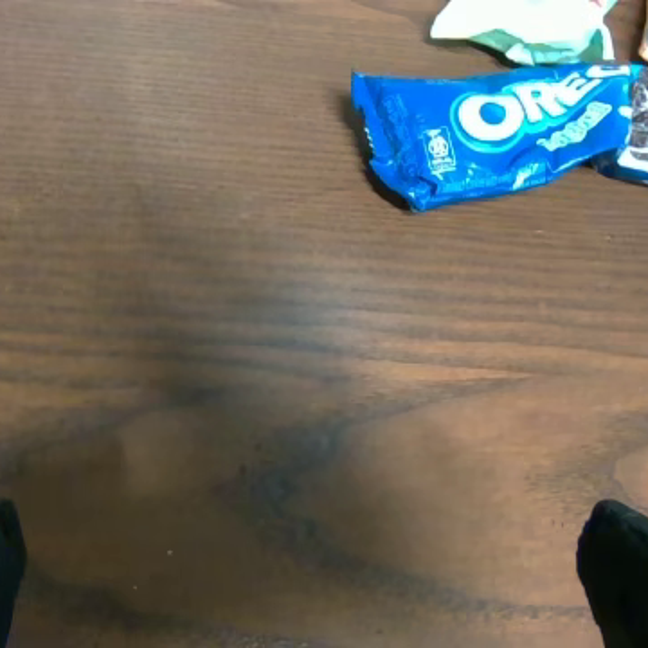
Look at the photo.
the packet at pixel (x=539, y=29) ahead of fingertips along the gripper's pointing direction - 8.5 inches.
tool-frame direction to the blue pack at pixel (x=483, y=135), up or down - Up.
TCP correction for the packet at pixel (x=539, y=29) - 4.2 inches to the right; 3.0 inches up.
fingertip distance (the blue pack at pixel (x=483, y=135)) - 6.9 inches.
